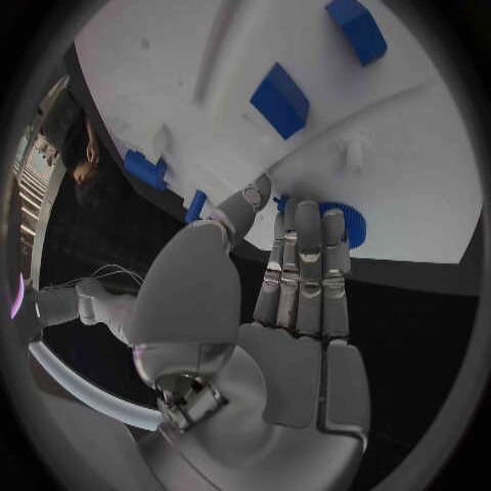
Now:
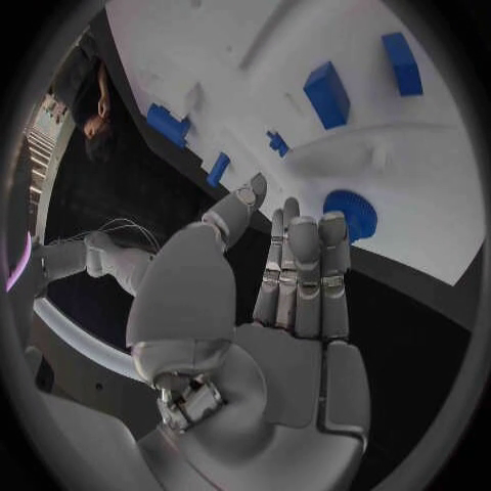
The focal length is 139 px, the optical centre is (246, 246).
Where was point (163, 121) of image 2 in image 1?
[140, 166]
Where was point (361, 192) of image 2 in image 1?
[343, 200]
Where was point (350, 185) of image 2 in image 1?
[330, 196]
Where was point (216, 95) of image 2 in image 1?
[182, 133]
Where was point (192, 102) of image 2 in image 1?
[163, 144]
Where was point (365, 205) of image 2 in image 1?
[350, 212]
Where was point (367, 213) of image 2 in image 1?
[354, 220]
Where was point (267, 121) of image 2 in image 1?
[232, 148]
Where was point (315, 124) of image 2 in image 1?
[275, 138]
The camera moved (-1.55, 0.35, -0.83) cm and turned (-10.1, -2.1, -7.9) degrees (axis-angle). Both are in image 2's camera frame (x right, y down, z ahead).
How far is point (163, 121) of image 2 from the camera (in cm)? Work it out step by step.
In image 1: (140, 166)
Lens distortion: too large to triangulate
Depth by eye ≈ 13.9 cm
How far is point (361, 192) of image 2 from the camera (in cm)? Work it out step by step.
In image 1: (343, 200)
Lens distortion: too large to triangulate
Depth by eye ≈ 9.5 cm
